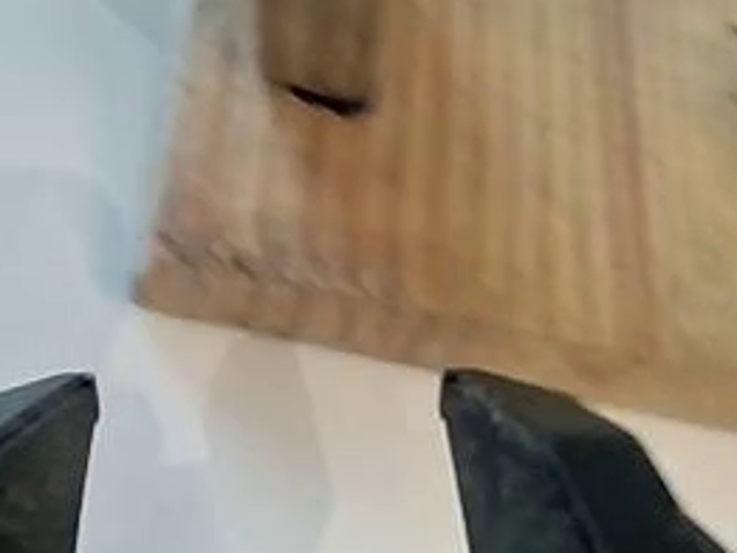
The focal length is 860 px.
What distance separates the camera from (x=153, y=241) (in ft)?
0.419

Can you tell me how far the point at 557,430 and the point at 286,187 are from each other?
7.2 cm

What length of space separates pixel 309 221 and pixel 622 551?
0.082 m

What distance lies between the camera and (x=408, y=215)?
14.3 cm

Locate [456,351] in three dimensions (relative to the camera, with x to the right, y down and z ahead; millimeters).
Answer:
(15, 13, 146)

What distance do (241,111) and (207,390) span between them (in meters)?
0.045

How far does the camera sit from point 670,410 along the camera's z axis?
6.41 inches

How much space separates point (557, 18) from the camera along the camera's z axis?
0.564ft

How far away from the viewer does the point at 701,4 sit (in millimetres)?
187

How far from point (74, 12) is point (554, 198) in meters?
0.092

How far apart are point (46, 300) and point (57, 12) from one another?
2.16 inches

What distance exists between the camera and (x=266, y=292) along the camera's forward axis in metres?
0.134

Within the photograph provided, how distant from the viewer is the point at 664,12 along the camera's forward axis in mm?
183

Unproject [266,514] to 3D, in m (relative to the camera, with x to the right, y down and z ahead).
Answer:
(-0.016, 0.038, 0.132)

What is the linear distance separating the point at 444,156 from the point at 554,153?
2.2cm

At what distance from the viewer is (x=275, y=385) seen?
140mm

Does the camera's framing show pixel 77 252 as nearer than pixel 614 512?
No

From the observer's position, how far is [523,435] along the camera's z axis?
0.079 metres

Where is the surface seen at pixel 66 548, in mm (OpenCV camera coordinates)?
(-32, 28, 85)

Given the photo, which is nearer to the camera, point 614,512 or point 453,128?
point 614,512
